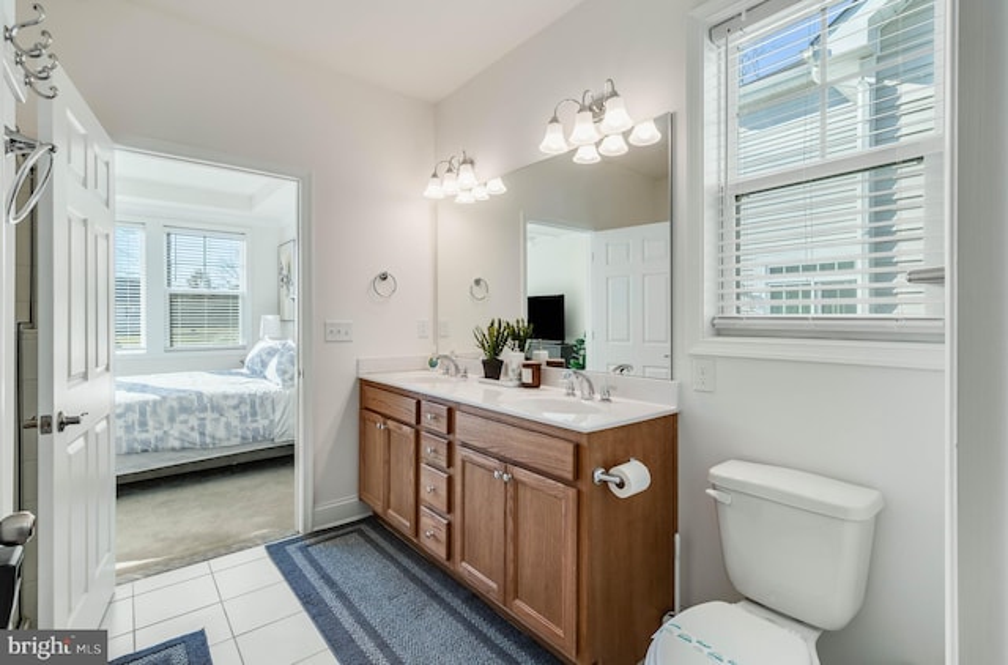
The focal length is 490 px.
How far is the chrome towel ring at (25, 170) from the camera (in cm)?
114.0
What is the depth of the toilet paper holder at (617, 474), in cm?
151.1
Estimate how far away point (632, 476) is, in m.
1.50
